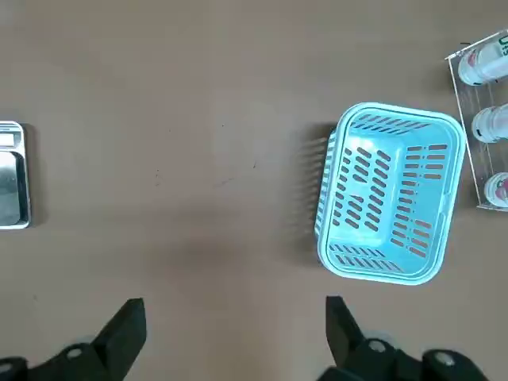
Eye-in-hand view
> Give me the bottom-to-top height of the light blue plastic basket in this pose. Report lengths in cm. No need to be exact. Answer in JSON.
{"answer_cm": 16}
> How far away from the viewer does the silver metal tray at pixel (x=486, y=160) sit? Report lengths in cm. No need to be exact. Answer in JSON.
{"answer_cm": 62}
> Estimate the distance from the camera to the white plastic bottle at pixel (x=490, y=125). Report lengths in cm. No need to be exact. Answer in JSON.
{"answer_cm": 57}
